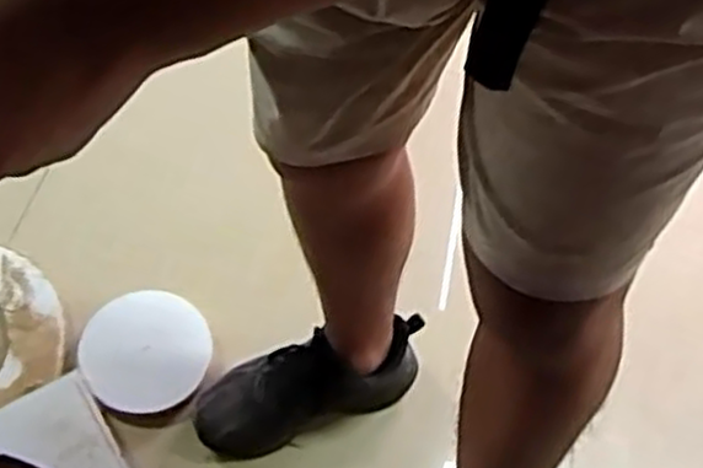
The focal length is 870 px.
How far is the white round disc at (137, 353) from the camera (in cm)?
110.4
